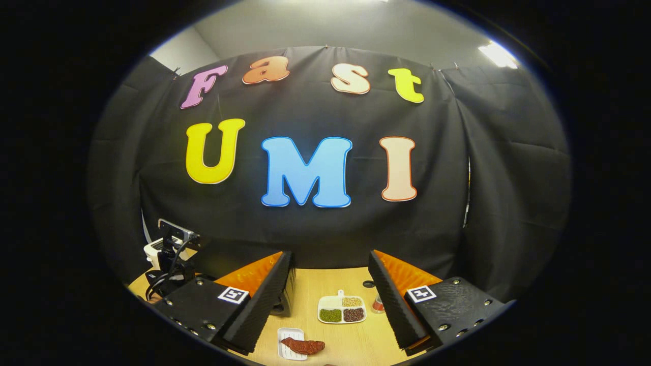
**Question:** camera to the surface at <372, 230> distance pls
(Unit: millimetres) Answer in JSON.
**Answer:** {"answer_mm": 623}

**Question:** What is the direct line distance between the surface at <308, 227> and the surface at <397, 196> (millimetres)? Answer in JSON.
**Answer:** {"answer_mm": 381}

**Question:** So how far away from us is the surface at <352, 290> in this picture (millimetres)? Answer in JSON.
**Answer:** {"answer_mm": 471}

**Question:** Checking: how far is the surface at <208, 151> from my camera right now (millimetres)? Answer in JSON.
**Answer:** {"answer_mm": 546}

